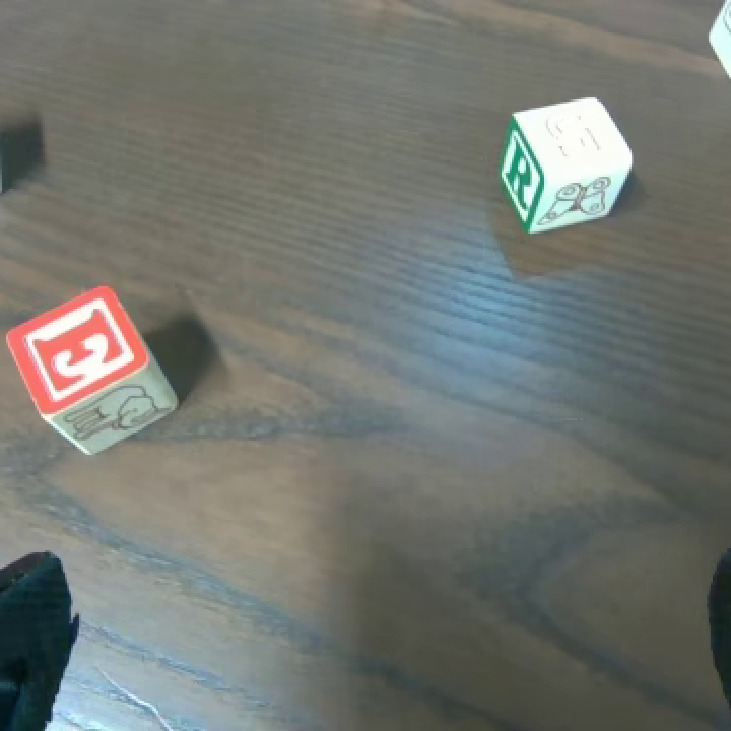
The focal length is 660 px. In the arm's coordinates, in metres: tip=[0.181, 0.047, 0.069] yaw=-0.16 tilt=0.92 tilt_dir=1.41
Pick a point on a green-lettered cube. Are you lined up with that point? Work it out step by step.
Green-lettered cube: pixel (567, 165)
Going straight down, the gripper lands at: (379, 653)
Gap right in the picture ~ 0.058 m
Gap up in the picture ~ 0.138 m
Picture right, in the arm's axes = (cos(yaw), sin(yaw)) = (cos(-0.16), sin(-0.16)) = (0.987, -0.159)
Picture up, in the arm's axes = (-sin(yaw), cos(yaw)) = (0.159, 0.987)
Move = gap right * picture right + gap up * picture up = 0.058 * (0.987, -0.159) + 0.138 * (0.159, 0.987) = (0.079, 0.127) m
Target = tip + move = (0.181, 0.047) + (0.079, 0.127) = (0.260, 0.174) m
Length of the move = sqrt(0.079**2 + 0.127**2) = 0.150 m
Lined up (within 0.02 m)? 0.150 >= 0.02, so no
